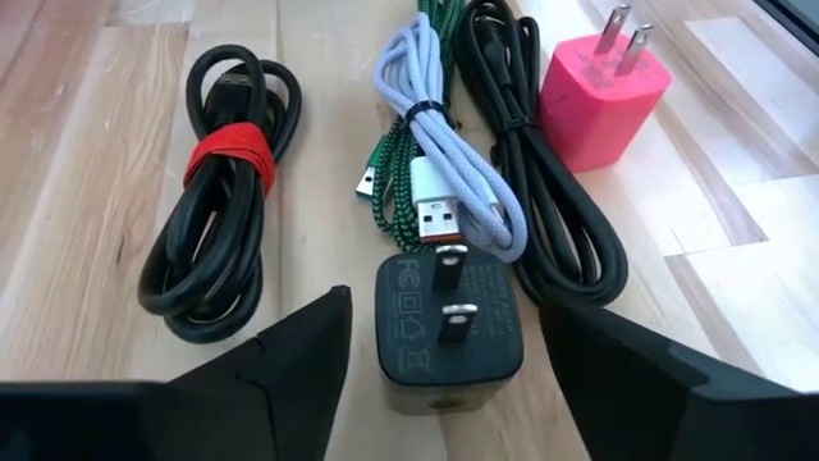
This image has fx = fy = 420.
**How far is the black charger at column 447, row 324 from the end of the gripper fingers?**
2.9 centimeters

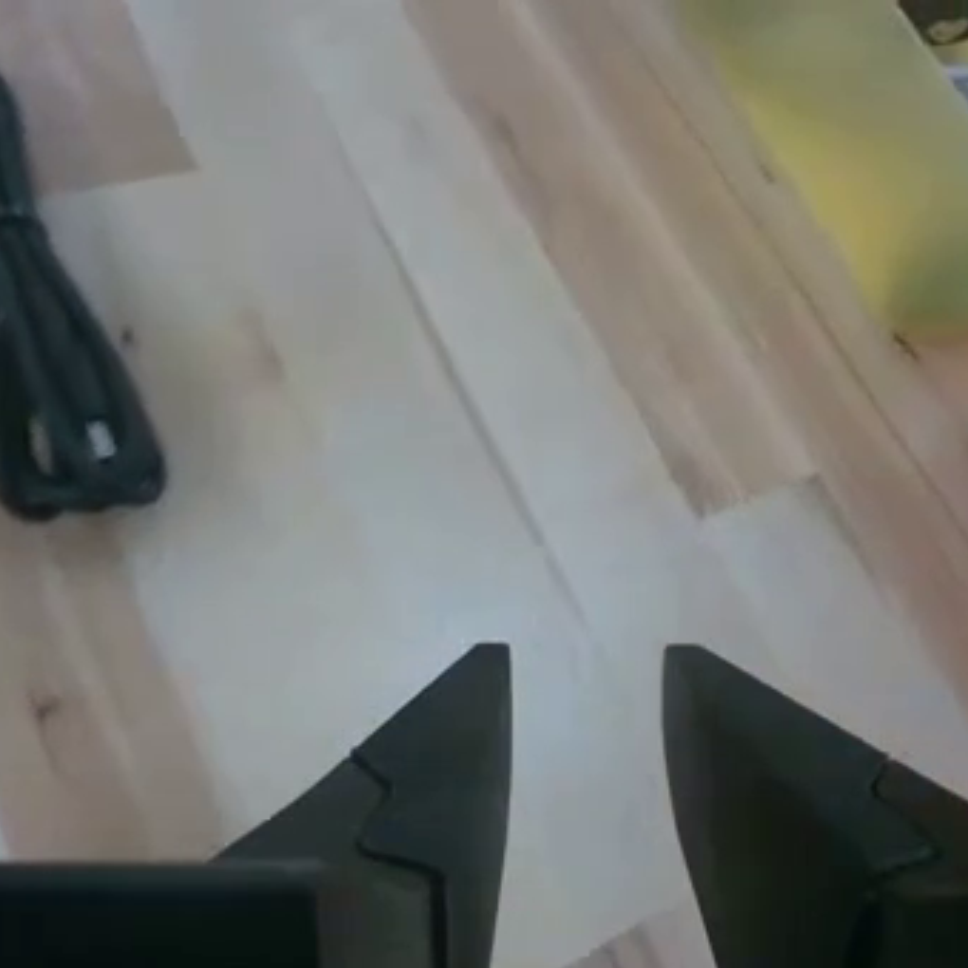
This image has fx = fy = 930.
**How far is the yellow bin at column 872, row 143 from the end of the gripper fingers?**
24.0 centimeters

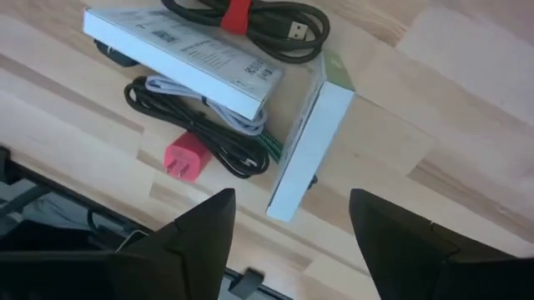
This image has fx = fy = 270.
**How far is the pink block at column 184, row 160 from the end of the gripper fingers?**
16.5 centimeters

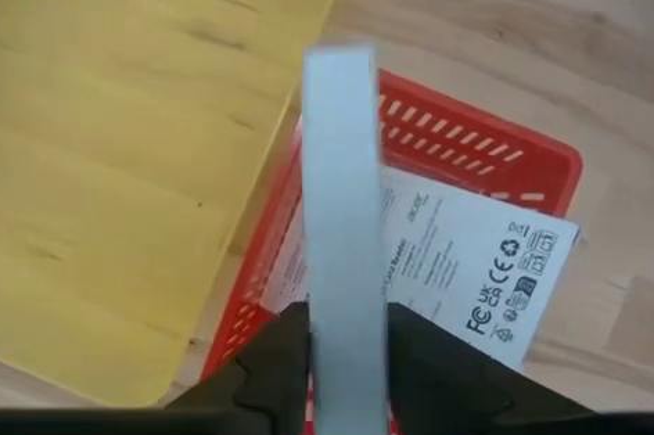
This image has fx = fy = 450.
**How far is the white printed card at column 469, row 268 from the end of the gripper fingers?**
8.9 centimeters

